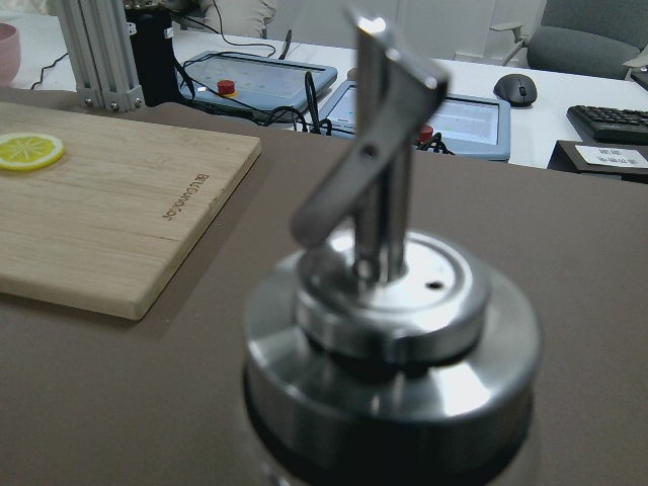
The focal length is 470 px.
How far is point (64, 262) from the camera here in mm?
313

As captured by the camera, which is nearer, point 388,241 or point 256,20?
point 388,241

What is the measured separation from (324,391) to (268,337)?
0.032 meters

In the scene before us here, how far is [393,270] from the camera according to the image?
17.2cm

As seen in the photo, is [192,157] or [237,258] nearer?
[237,258]

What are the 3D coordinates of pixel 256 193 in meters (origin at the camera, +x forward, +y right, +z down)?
(0.417, -0.061, -0.043)

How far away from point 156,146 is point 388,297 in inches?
13.81

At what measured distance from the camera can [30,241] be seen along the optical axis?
329 millimetres

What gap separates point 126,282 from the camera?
301 millimetres

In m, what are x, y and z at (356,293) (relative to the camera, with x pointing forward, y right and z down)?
(0.170, 0.012, 0.019)

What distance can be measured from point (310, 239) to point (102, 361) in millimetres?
182

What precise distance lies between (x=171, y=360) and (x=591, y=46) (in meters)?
2.000

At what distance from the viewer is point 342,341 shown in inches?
6.43

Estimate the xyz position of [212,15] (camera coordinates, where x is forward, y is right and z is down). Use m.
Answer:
(1.262, -0.305, -0.610)

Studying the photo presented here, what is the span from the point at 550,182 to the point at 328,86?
51.9 centimetres

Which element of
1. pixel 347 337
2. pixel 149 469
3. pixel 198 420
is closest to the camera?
pixel 347 337

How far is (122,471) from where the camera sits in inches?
8.77

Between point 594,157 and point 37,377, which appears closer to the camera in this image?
point 37,377

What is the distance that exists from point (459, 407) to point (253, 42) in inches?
45.13

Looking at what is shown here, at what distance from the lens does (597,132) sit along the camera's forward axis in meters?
0.743

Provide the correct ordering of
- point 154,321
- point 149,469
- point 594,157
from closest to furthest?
point 149,469
point 154,321
point 594,157

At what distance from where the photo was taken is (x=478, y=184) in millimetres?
444

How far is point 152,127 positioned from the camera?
0.478 m
